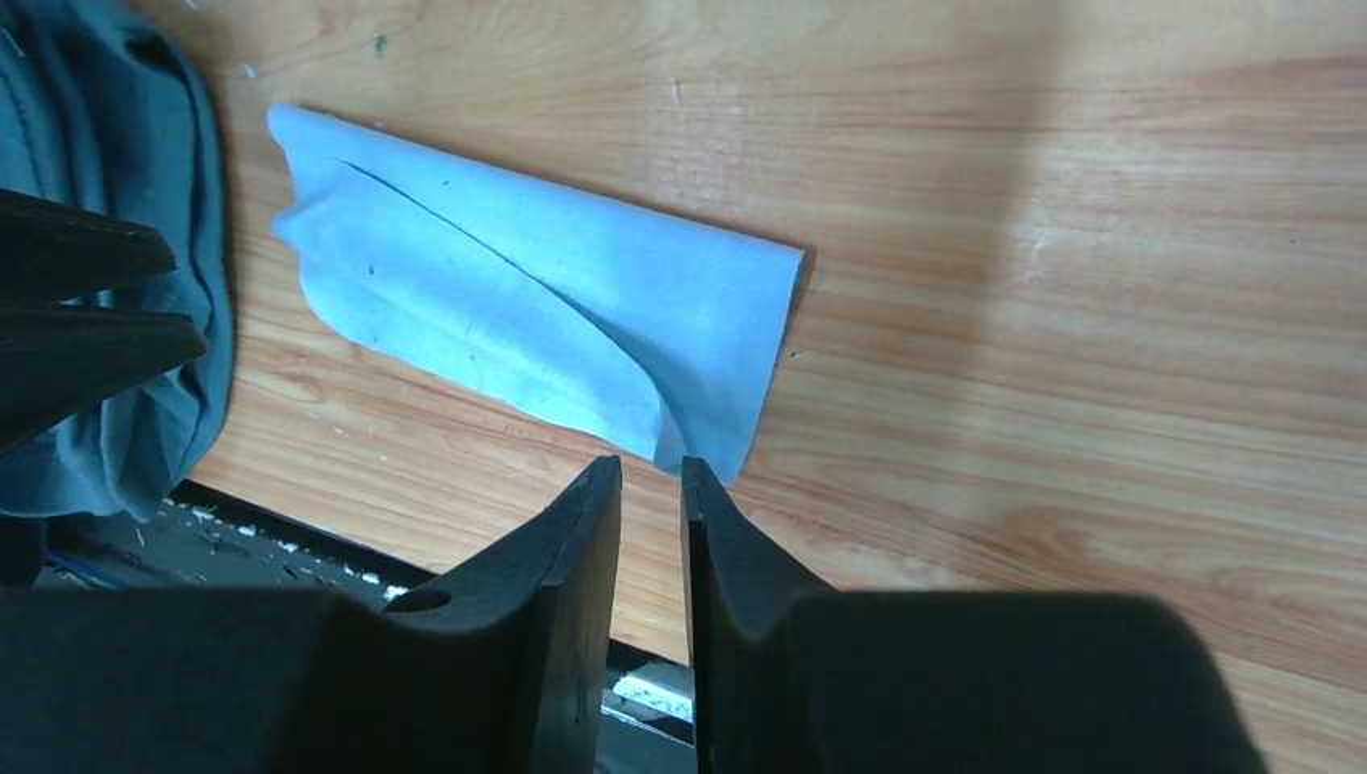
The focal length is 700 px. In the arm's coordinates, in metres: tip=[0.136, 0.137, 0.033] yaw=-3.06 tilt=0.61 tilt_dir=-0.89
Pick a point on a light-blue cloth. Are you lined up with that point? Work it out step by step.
Light-blue cloth: at (585, 305)
Where the gripper would land if lowered vertically: (681, 437)
Gap right in the picture ≈ -0.024 m
Gap up in the picture ≈ 0.030 m
Picture right, in the arm's axes = (cos(yaw), sin(yaw)) = (cos(-3.06), sin(-3.06)) = (-0.997, -0.082)
Picture up, in the arm's axes = (-sin(yaw), cos(yaw)) = (0.082, -0.997)
Move = gap right × picture right + gap up × picture up = -0.024 × (-0.997, -0.082) + 0.030 × (0.082, -0.997) = (0.026, -0.028) m
New position = tip + move = (0.136, 0.137) + (0.026, -0.028) = (0.162, 0.109) m
Length of the move = √(0.026² + (-0.028)²) = 0.038 m
Lined up (within 0.02 m)? 0.038 ≥ 0.02, so no
